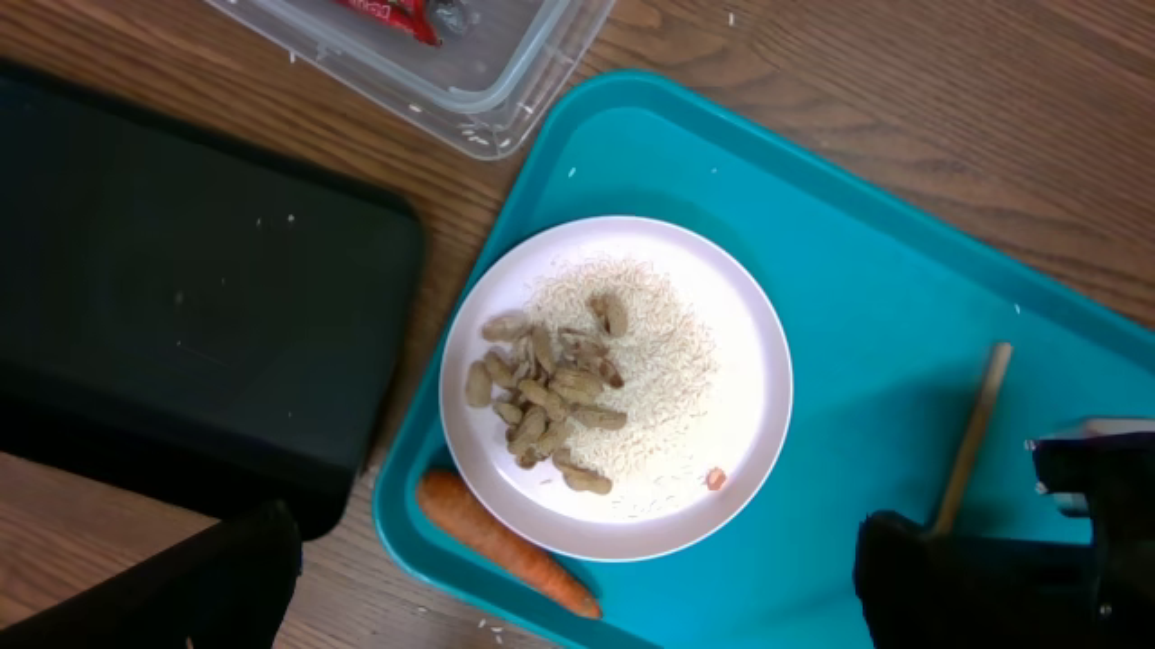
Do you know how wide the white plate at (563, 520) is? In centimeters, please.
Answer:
Best guess: 18.7 cm.
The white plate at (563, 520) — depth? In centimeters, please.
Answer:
The white plate at (563, 520) sits about 33.1 cm away.
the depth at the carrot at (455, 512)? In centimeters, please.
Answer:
Its depth is about 31.2 cm.
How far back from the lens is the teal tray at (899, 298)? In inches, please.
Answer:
Somewhere near 12.8 in.
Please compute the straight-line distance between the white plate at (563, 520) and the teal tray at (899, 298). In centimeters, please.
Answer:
Straight line: 22.5 cm.
